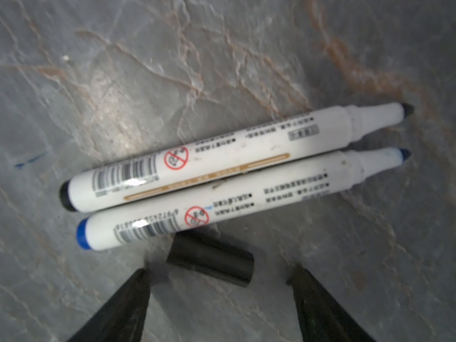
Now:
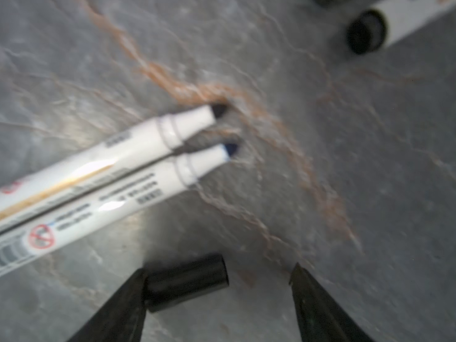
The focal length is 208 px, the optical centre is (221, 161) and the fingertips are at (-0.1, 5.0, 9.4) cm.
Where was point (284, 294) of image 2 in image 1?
[388, 302]
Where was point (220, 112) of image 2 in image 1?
[408, 113]
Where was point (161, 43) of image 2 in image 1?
[352, 17]
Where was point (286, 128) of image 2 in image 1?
[453, 137]
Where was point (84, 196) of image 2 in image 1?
[246, 175]
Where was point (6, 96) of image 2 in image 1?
[170, 47]
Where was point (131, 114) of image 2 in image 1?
[295, 90]
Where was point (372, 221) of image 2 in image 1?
out of view
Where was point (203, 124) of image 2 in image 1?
[388, 123]
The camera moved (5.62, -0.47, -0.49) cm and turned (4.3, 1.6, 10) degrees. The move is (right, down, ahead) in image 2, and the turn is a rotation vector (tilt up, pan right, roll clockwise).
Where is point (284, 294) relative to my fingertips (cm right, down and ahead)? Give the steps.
In image 1: (388, 302)
Lens distortion: small
Without the rotation = (388, 302) rotated by (-4.3, -1.6, -10) degrees = (410, 290)
Disparity in x = 410 - 284 = 126 px
Pixels from centre = 410 - 221 = 189 px
Depth = (focal length * move right - pixels from centre * move ahead) / disparity = (208 * 5.62 - 189 * (-0.49)) / 126 = (1168.96 - (-92.61)) / 126 = 1261.57 / 126 = 10.0 cm
Right of the camera ≈ 3.0 cm
Down from the camera ≈ 6.0 cm
From the fingertips = (right, down, depth) - fingertips = (3.0, 6.0, 10.0) - (-0.1, 5.0, 9.4) = (3.1, 1.0, 0.6) cm
Is that point where the fingertips would close? maybe
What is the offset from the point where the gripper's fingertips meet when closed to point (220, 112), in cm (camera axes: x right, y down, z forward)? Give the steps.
In image 1: (408, 113)
Lens distortion: small
Without the rotation = (408, 113) rotated by (-4.3, -1.6, -10) degrees = (385, 100)
Disparity in x = 385 - 220 = 165 px
Pixels from centre = 385 - 221 = 164 px
Depth = (focal length * move right - pixels from centre * move ahead) / disparity = (208 * 5.62 - 164 * (-0.49)) / 165 = (1168.96 - (-80.36)) / 165 = 1249.32 / 165 = 7.6 cm
Right of the camera = (x - centre x) * depth / focal length = (220 - 221) * 7.6 / 208 = 0.0 cm
Down from the camera = (y - centre y) * depth / focal length = (112 - 161) * 7.6 / 208 = -1.8 cm
From the fingertips = (right, down, depth) - fingertips = (0.0, -1.8, 7.6) - (-0.1, 5.0, 9.4) = (0.1, -6.8, -1.8) cm
Is that point where the fingertips would close? no
